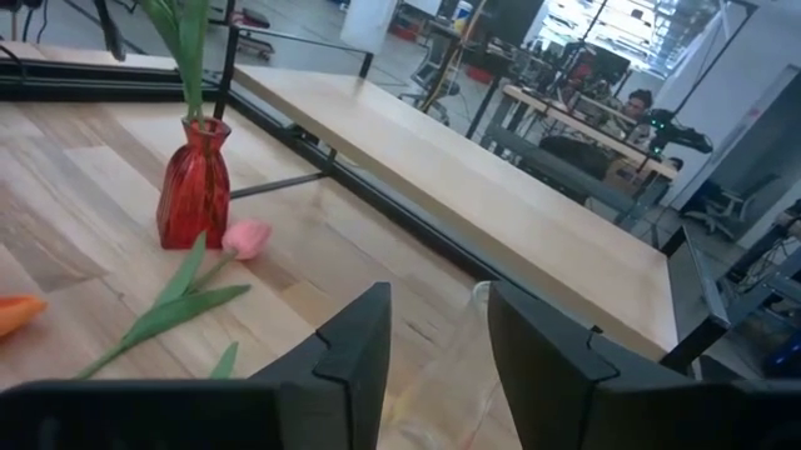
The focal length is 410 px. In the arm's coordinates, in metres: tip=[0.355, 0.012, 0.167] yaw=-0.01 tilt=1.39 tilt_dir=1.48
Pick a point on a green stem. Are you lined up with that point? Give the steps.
Green stem: pixel (118, 349)
Going straight down, the gripper lands: below the picture
Offset right in the picture ≈ -0.125 m
Offset up in the picture ≈ 0.093 m
Picture right, in the arm's axes = (cos(yaw), sin(yaw)) = (cos(-0.01), sin(-0.01)) = (1.000, -0.010)
Picture up, in the arm's axes = (-sin(yaw), cos(yaw)) = (0.010, 1.000)
Move = offset right × picture right + offset up × picture up = -0.125 × (1.000, -0.010) + 0.093 × (0.010, 1.000) = (-0.124, 0.094) m
Target = tip + move = (0.355, 0.012) + (-0.124, 0.094) = (0.231, 0.106) m
Length of the move = √((-0.124)² + 0.094²) = 0.156 m
Lined up (within 0.02 m)? 0.156 ≥ 0.02, so no
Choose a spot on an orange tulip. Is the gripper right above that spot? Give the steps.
Orange tulip: pixel (20, 306)
Going straight down, the gripper lands: below the picture
Offset right in the picture ≈ -0.181 m
Offset up in the picture ≈ 0.094 m
Picture right, in the arm's axes = (cos(yaw), sin(yaw)) = (cos(-0.01), sin(-0.01)) = (1.000, -0.010)
Picture up, in the arm's axes = (-sin(yaw), cos(yaw)) = (0.010, 1.000)
Move = offset right × picture right + offset up × picture up = -0.181 × (1.000, -0.010) + 0.094 × (0.010, 1.000) = (-0.180, 0.096) m
Target = tip + move = (0.355, 0.012) + (-0.180, 0.096) = (0.175, 0.108) m
Length of the move = √((-0.180)² + 0.096²) = 0.204 m
Lined up (within 0.02 m)? 0.204 ≥ 0.02, so no
